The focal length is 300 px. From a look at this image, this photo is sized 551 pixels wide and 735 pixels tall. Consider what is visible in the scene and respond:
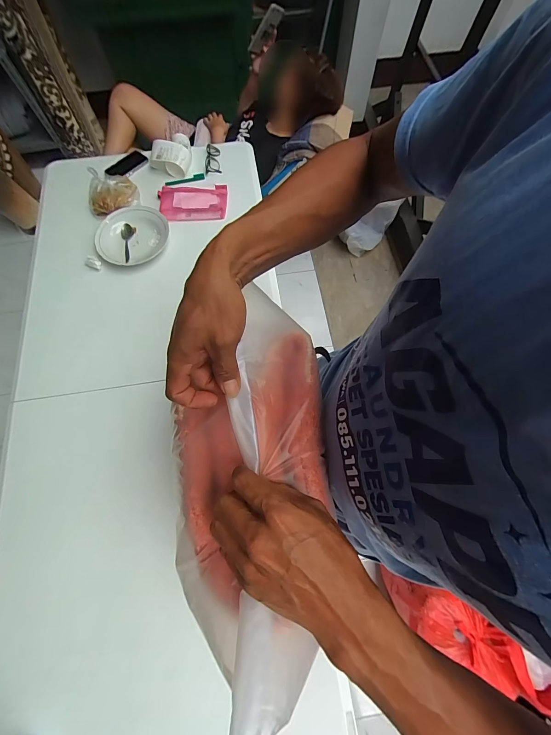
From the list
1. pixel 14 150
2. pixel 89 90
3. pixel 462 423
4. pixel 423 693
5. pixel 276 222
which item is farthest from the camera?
pixel 89 90

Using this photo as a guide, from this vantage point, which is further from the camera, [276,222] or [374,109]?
[374,109]

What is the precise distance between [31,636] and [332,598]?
780 mm

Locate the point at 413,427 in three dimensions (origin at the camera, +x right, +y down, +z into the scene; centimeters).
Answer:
(10.5, 4.6, 22.9)

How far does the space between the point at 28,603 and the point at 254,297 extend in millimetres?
816

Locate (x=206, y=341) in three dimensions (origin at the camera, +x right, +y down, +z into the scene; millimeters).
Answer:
(-64, -24, 280)

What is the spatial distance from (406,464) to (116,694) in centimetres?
83.0

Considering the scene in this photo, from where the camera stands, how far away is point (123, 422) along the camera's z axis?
30.68 inches

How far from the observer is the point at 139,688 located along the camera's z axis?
24.73 inches

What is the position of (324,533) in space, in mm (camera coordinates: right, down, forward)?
(40, 135, 245)

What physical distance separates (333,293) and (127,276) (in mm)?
1147

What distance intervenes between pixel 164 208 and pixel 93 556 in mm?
1010

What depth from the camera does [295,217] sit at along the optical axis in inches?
12.98

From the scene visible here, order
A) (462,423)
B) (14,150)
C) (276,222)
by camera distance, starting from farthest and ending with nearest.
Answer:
1. (14,150)
2. (276,222)
3. (462,423)

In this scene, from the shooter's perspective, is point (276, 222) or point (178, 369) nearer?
point (178, 369)

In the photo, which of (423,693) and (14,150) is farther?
(14,150)

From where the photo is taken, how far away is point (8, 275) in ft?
5.963

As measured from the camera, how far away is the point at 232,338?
0.933 ft

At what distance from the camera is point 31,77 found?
1.680 metres

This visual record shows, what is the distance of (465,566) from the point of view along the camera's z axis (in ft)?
0.622

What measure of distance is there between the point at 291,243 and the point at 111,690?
36.55 inches

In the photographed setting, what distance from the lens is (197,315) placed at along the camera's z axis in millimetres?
271

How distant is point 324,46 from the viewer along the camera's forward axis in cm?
174.1
